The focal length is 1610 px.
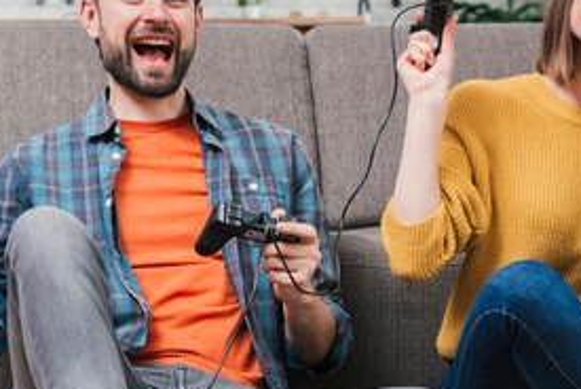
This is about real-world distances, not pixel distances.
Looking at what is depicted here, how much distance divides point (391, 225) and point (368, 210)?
880 millimetres

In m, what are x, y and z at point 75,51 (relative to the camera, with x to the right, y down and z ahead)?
(-0.39, -0.26, 2.95)

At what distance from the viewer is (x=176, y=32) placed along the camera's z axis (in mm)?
2159

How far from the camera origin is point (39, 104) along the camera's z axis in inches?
114

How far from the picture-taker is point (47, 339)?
5.83 feet

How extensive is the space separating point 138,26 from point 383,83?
1020 millimetres

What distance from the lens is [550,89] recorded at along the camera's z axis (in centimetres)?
224

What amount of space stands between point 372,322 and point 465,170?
1.44 feet

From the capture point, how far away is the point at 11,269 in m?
1.87

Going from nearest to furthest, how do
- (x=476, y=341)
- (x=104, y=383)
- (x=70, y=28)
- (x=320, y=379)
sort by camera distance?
(x=104, y=383)
(x=476, y=341)
(x=320, y=379)
(x=70, y=28)

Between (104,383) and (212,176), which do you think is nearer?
(104,383)

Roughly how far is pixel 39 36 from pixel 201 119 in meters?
0.82

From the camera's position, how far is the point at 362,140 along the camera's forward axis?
3043 millimetres

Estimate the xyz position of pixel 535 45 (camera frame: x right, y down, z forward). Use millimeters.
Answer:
(485, -295, 3173)

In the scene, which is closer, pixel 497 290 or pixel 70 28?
pixel 497 290

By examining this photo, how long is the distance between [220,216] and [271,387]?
273 millimetres

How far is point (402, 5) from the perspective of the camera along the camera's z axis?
8052mm

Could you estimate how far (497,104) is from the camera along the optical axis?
223 cm

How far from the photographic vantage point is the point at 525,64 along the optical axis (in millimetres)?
3140

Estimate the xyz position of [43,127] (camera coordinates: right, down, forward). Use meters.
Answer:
(-0.43, -0.12, 2.89)

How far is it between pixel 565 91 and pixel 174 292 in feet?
2.02

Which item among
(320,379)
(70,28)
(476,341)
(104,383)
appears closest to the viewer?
(104,383)

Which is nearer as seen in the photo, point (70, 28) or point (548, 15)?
point (548, 15)
